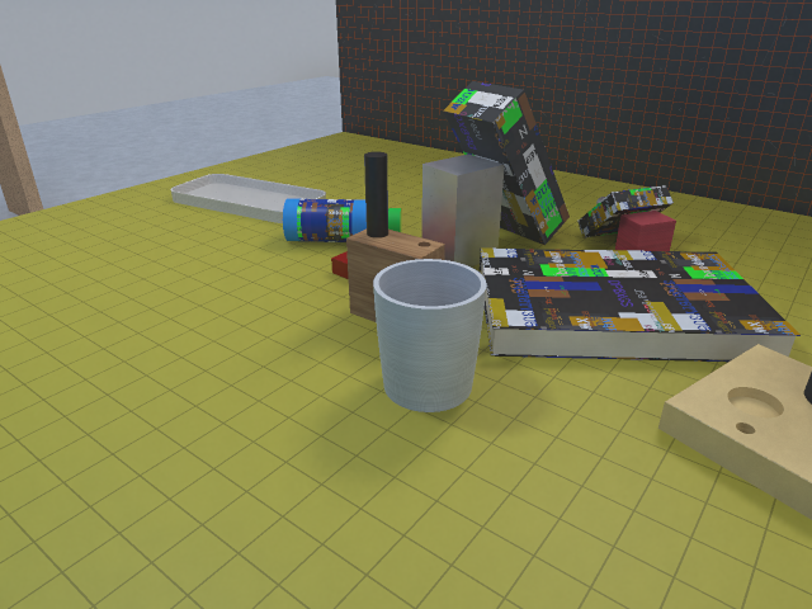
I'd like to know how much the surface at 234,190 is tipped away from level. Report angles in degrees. ~2 deg
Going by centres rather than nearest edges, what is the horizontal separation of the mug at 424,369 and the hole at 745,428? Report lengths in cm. ~20 centimeters
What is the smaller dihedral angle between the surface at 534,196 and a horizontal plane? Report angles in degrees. ~90 deg
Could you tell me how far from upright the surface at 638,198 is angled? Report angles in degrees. ~44 deg
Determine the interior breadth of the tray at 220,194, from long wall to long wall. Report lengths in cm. ~9 centimeters
